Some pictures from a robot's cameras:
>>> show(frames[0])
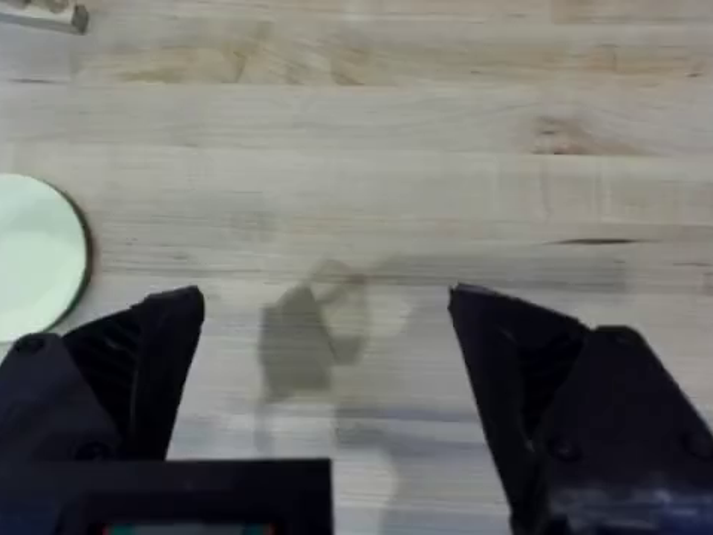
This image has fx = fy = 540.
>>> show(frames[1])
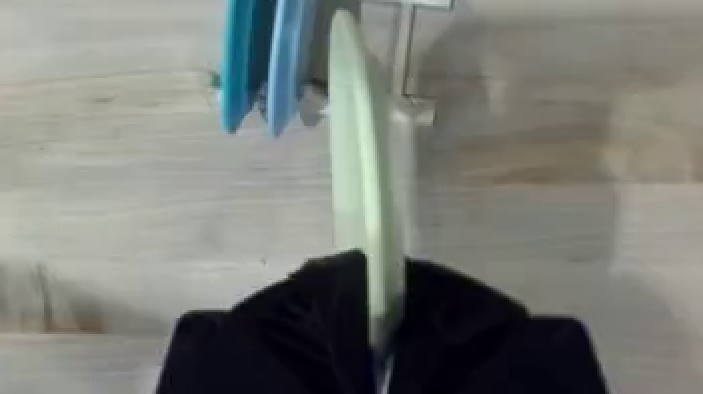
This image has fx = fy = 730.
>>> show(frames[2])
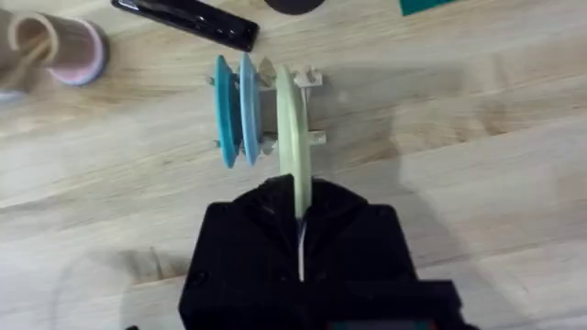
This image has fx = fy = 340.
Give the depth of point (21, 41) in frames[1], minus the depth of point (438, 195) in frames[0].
3.6 inches

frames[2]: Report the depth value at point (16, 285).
18.0 inches

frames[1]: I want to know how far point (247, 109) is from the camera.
13.9 inches

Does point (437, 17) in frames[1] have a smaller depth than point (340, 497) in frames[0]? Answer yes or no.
no

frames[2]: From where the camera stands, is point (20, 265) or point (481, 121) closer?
point (481, 121)

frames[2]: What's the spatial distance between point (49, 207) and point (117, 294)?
5.8 inches

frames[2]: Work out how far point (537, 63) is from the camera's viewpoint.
14.7 inches

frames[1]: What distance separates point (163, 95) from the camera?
17.8 inches

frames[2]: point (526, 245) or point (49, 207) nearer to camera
point (526, 245)

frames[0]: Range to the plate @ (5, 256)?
14.3 inches

